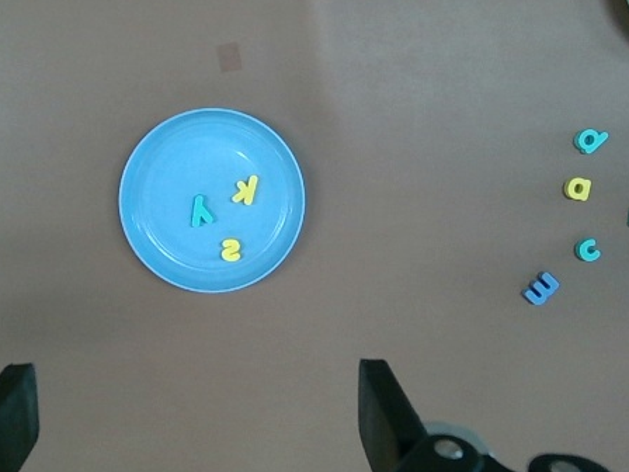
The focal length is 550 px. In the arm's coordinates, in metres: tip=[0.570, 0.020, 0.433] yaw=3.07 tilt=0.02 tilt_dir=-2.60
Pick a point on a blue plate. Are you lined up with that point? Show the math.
Blue plate: pixel (209, 243)
Spot straight below the gripper: (219, 193)
Gap right in the picture ≈ -0.012 m
Gap up in the picture ≈ -0.056 m
Picture right, in the arm's axes = (cos(yaw), sin(yaw)) = (cos(3.07), sin(3.07)) = (-0.997, 0.072)
Picture up, in the arm's axes = (-sin(yaw), cos(yaw)) = (-0.072, -0.997)
Move = gap right · picture right + gap up · picture up = -0.012 · (-0.997, 0.072) + (-0.056) · (-0.072, -0.997) = (0.016, 0.055) m
New position = tip + move = (0.570, 0.020) + (0.016, 0.055) = (0.586, 0.075) m
Distance to move = √(0.016² + 0.055²) = 0.057 m
Lined up (within 0.02 m)? 0.057 ≥ 0.02, so no
